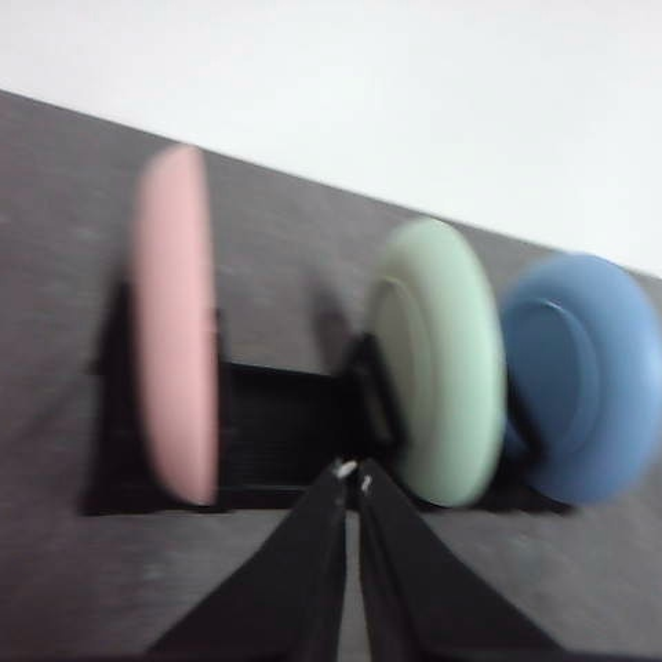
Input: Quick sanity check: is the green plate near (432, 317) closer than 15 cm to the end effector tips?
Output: nope
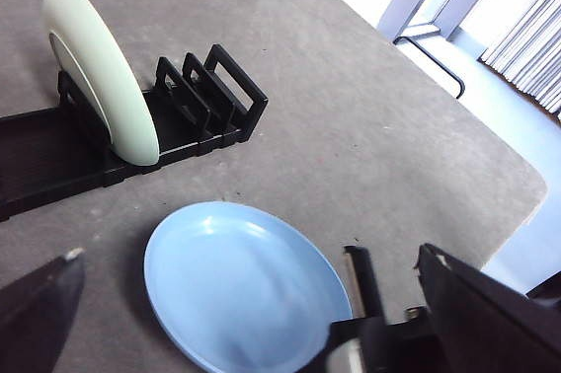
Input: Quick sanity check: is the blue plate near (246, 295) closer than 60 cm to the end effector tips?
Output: yep
